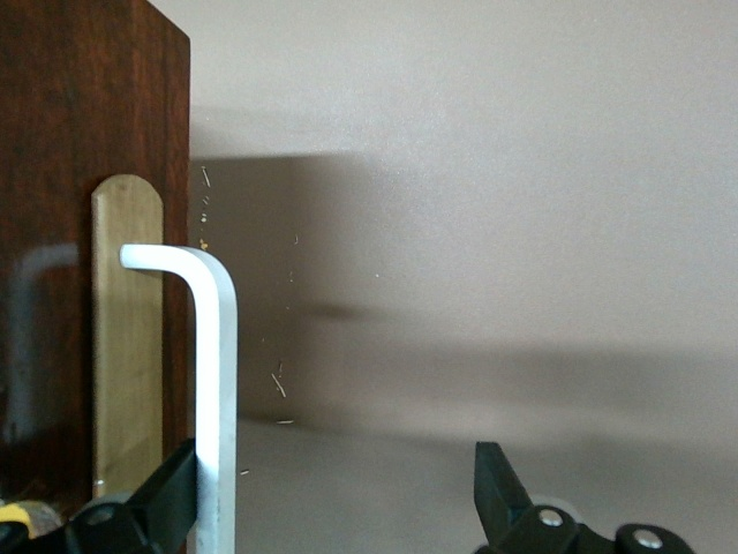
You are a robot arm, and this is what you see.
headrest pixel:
Can't see any headrest
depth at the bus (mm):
Not in this picture
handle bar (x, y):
(215, 392)
